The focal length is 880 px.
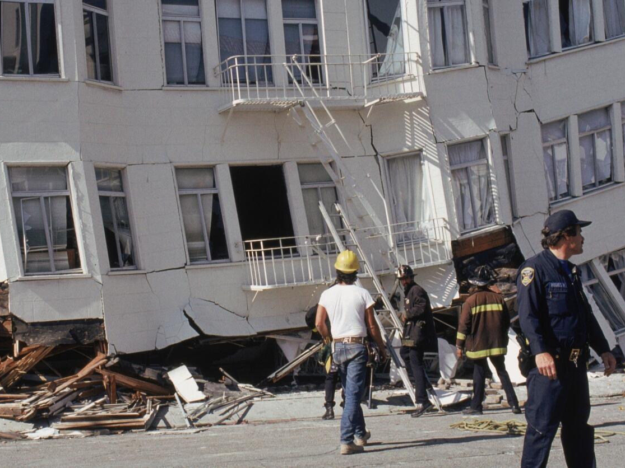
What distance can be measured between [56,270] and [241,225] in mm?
3367

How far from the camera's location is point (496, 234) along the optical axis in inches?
636

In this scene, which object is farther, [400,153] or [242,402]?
[400,153]

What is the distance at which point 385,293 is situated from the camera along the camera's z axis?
50.0 feet

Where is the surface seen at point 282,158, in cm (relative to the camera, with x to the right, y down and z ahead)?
(-53, -133, 1548)

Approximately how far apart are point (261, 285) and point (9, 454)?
19.5ft

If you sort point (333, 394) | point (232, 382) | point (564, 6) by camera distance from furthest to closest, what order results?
point (564, 6) > point (232, 382) > point (333, 394)

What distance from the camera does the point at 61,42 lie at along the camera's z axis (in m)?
13.5

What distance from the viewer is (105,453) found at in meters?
9.24

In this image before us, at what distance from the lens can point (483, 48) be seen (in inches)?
633

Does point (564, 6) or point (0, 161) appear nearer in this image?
point (0, 161)

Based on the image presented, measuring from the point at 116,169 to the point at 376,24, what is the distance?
5452mm

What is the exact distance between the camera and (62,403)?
1224 cm

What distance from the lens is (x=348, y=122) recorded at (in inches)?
623

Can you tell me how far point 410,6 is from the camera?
15656 mm

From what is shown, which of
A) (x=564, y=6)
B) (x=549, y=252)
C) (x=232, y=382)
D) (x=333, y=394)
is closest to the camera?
(x=549, y=252)

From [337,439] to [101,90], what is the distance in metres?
7.22

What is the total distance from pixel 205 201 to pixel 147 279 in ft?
5.74

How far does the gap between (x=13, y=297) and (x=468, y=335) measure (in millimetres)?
6614

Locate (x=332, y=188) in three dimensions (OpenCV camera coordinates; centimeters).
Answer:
(35, -81, 1599)

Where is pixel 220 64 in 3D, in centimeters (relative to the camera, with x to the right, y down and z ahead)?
(-155, -285, 1485)

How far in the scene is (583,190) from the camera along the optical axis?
706 inches

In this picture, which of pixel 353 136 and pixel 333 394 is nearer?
pixel 333 394
